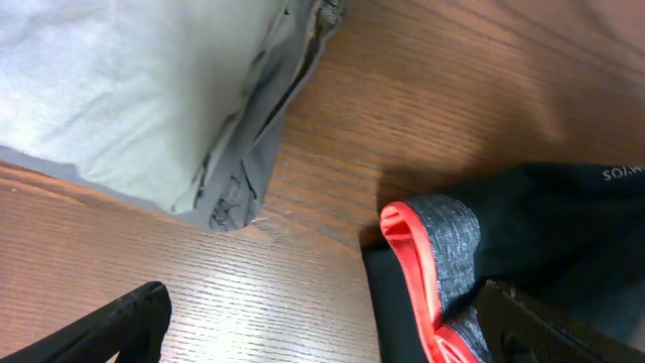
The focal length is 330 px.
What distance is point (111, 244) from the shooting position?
23.1 cm

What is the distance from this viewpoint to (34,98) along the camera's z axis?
0.561ft

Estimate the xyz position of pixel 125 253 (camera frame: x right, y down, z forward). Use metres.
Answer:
(-0.143, 0.051, 0.233)

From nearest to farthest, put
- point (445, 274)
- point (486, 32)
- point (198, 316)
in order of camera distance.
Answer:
point (445, 274), point (198, 316), point (486, 32)

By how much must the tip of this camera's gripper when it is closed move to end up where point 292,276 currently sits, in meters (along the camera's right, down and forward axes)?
(-0.024, 0.038, 0.152)

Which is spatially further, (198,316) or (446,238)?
(198,316)

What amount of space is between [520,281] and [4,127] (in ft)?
1.034

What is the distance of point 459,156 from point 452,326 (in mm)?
128

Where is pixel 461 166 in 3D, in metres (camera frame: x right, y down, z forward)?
(0.109, -0.012, 0.262)

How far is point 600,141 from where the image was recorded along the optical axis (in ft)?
0.909

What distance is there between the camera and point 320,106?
247mm

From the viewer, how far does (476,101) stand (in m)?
0.262

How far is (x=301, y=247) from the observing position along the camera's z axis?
0.814 feet

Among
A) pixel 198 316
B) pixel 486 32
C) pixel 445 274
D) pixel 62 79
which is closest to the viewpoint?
pixel 62 79

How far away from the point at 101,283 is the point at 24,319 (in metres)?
0.054

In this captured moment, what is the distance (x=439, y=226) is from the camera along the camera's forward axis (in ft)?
0.682

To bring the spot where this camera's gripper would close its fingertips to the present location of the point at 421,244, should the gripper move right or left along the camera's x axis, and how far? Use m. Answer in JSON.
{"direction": "right", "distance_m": 0.062}

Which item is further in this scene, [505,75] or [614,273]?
[505,75]

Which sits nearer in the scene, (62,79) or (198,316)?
(62,79)

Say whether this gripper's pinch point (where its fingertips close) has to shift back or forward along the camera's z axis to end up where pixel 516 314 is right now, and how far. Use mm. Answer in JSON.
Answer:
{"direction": "back", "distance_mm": 18}

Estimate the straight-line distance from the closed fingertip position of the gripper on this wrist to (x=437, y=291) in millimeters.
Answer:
137

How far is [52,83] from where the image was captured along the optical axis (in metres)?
0.170

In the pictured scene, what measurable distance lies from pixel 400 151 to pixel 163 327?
0.204 metres

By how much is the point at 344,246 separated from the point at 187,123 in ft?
0.471

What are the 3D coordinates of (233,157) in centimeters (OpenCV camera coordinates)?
(-5.5, -1.4, 19.6)

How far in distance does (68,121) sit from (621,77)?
41.0 centimetres

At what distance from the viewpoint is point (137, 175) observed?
17.5cm
